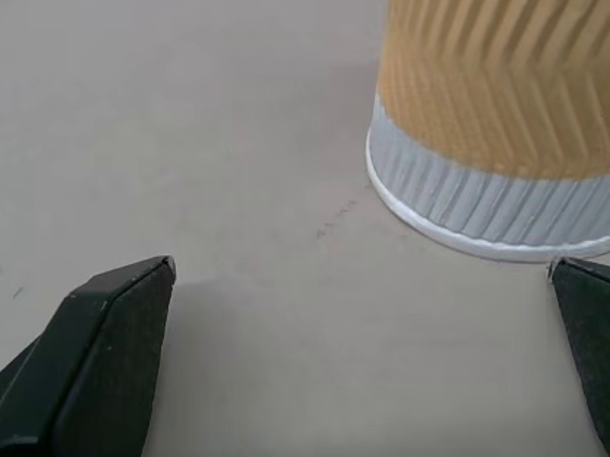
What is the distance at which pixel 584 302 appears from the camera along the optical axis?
0.294 feet

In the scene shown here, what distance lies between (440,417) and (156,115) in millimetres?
109

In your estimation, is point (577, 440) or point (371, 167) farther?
point (371, 167)

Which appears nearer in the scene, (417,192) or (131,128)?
(417,192)

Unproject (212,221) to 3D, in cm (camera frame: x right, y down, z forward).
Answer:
(-2.0, -0.2, 12.9)

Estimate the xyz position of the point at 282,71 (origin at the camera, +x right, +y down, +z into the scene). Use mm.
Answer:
(-6, -45, 166)

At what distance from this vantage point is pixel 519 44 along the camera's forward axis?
0.089 m

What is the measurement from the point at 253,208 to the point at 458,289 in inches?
1.91

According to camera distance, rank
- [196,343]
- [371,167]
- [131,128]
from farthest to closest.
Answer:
[131,128] → [371,167] → [196,343]

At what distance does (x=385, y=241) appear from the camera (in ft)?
0.396

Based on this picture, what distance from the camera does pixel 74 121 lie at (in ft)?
0.524

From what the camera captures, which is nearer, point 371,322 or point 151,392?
point 151,392

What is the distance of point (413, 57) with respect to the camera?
10.4 centimetres

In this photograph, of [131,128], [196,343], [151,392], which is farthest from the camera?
[131,128]

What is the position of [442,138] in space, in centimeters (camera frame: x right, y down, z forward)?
(2.5, -1.6, 10.5)

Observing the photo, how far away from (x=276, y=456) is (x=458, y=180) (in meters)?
0.058

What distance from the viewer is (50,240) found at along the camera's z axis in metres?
0.128

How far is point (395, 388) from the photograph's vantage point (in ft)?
0.322

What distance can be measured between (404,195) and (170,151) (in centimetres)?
6.3

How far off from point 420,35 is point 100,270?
0.252 ft

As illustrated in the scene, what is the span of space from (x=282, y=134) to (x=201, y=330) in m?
0.059

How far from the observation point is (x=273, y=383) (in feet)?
0.329

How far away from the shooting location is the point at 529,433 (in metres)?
0.091
